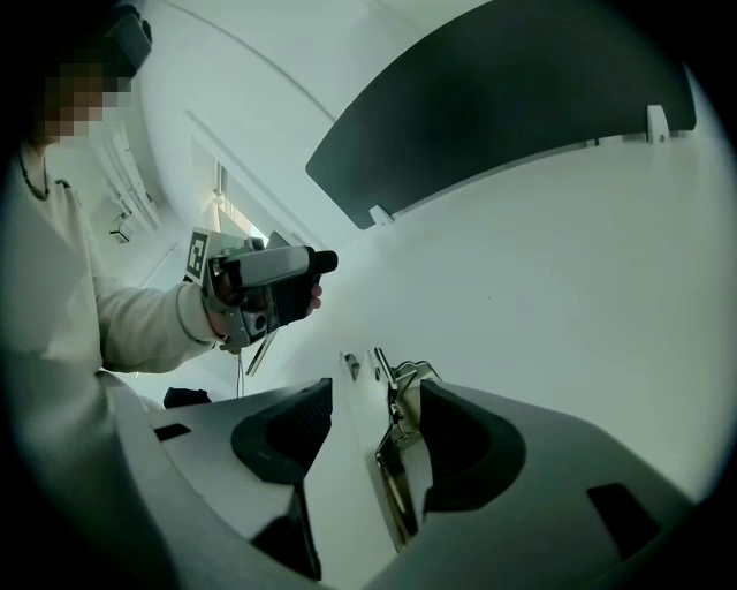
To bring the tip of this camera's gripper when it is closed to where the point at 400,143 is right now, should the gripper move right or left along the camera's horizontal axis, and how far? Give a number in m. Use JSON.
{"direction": "right", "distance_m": 0.068}

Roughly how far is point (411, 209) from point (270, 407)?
458mm

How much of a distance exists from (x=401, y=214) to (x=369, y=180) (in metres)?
0.12

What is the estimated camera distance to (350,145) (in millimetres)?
320

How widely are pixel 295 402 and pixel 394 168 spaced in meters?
0.42

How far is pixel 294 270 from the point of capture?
15.6 centimetres

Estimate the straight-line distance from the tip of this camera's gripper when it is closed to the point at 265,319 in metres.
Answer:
0.15

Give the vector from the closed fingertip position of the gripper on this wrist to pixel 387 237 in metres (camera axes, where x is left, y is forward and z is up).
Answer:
(-0.051, 0.308, 0.190)

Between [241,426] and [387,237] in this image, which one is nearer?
[241,426]

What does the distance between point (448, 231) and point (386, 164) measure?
214 millimetres

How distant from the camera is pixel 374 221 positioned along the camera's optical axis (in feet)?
1.56

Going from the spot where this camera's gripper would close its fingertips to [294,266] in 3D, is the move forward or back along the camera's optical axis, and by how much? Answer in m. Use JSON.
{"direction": "forward", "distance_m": 0.049}

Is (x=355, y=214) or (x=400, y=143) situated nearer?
(x=400, y=143)

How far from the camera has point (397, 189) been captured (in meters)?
0.37

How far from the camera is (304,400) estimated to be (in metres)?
0.07

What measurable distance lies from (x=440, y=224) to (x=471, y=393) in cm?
29.1

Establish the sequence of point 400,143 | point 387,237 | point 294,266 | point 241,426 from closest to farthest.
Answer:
1. point 241,426
2. point 294,266
3. point 400,143
4. point 387,237

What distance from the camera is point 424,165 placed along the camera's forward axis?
0.30 m

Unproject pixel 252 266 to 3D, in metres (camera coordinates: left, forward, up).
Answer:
(0.113, 0.149, 0.026)

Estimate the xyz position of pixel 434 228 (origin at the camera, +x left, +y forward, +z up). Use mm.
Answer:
(-118, 293, 118)

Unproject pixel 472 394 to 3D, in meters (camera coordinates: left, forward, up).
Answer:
(-0.048, 0.068, -0.047)

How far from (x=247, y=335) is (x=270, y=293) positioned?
57 millimetres

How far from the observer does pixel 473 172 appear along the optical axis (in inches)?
10.38

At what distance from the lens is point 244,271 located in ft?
0.49

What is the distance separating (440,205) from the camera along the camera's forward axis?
325 mm

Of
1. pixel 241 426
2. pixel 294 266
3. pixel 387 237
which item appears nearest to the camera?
pixel 241 426

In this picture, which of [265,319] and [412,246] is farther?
[412,246]
